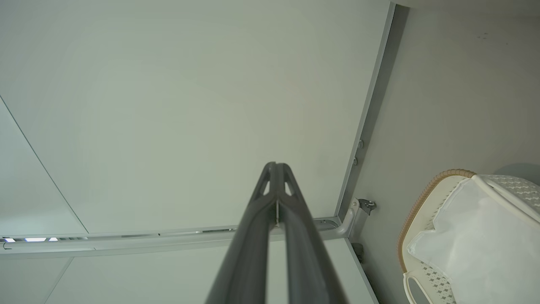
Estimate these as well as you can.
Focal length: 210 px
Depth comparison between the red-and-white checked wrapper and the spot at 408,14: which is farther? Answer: not in frame
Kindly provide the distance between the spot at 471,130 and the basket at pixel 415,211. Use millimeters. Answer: approx. 221 mm
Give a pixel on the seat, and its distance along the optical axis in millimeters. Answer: can't see any seat
